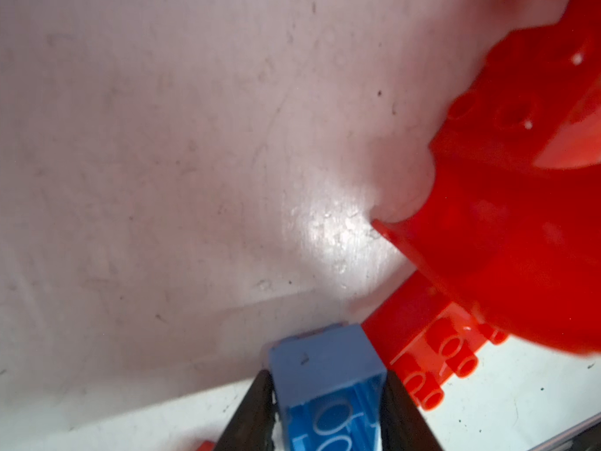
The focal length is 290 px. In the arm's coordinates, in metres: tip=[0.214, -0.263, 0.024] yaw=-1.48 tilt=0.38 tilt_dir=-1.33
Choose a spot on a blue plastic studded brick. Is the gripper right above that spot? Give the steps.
Blue plastic studded brick: pixel (327, 367)
Spot straight below the gripper: (324, 388)
Error right in the picture: about 0.000 m
Error up in the picture: about 0.012 m
Picture right, in the arm's axes = (cos(yaw), sin(yaw)) = (cos(-1.48), sin(-1.48)) = (0.091, -0.996)
Picture up, in the arm's axes = (-sin(yaw), cos(yaw)) = (0.996, 0.091)
Move = error right * picture right + error up * picture up = 0.000 * (0.091, -0.996) + 0.012 * (0.996, 0.091) = (0.012, 0.001) m
Goal = tip + move = (0.214, -0.263) + (0.012, 0.001) = (0.226, -0.262) m
Distance to move = sqrt(0.012^2 + 0.001^2) = 0.012 m
Lined up (within 0.02 m)? 0.012 < 0.02, so yes
